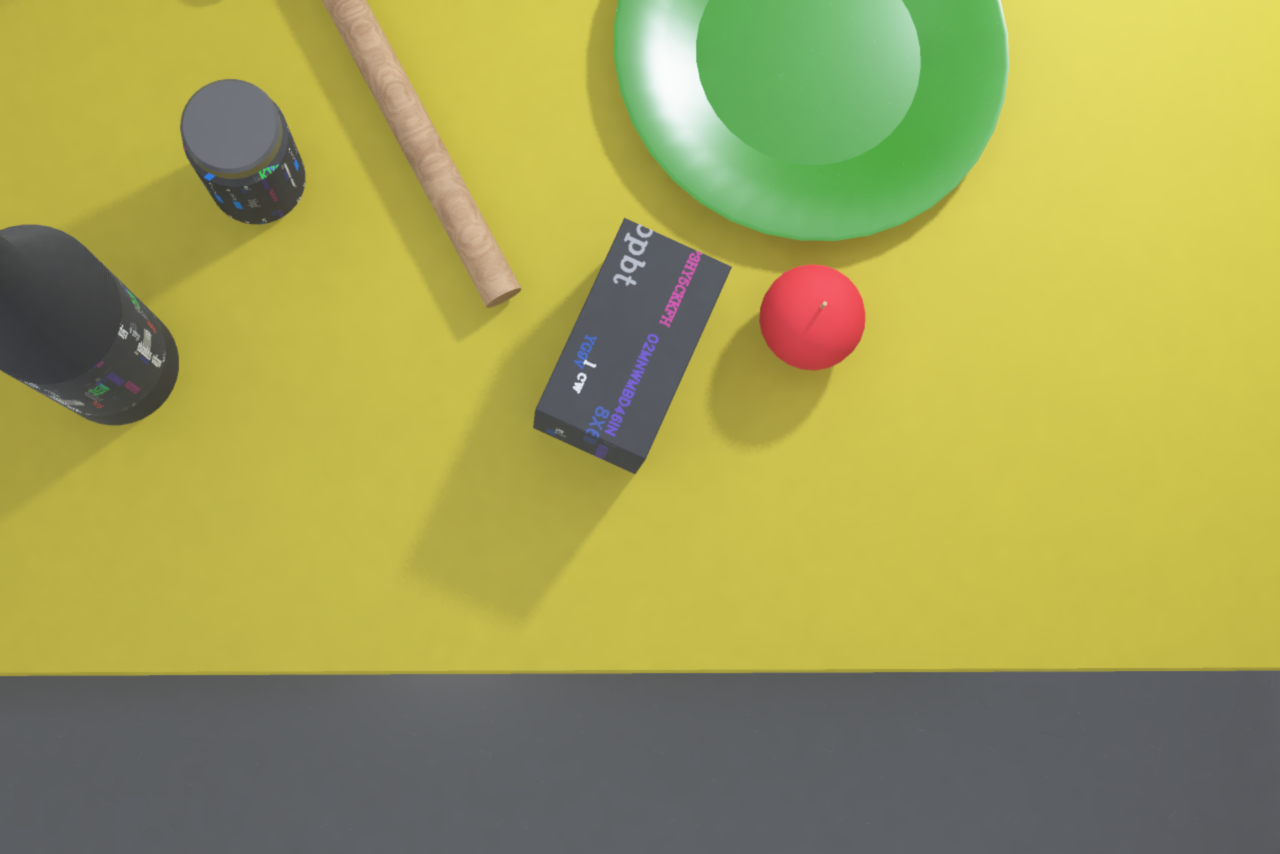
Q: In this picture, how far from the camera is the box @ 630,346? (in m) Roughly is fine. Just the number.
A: 0.94
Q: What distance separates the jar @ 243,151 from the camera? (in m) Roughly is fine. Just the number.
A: 0.91
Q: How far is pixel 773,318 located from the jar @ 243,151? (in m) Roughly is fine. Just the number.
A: 0.33
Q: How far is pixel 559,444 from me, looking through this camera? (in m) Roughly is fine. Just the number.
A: 1.01
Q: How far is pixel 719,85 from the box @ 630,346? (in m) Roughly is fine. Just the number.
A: 0.21
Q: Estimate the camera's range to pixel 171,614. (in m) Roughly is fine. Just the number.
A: 0.97
